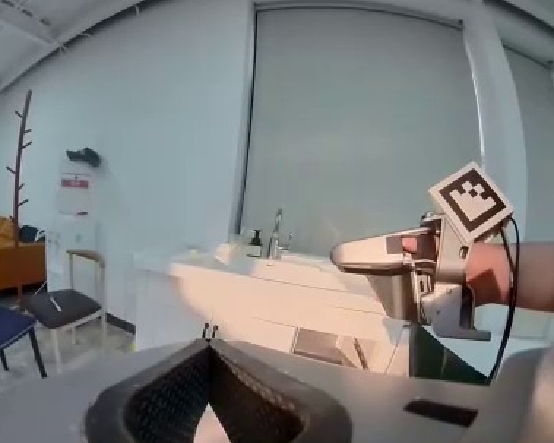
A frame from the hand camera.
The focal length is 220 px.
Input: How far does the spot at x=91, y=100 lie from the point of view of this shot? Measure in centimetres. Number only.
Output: 135.7
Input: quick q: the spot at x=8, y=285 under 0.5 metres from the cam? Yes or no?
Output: No
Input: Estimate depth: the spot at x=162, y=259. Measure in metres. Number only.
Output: 0.743
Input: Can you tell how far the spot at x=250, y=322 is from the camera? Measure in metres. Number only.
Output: 0.746
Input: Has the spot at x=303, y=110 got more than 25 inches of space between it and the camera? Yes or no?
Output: Yes
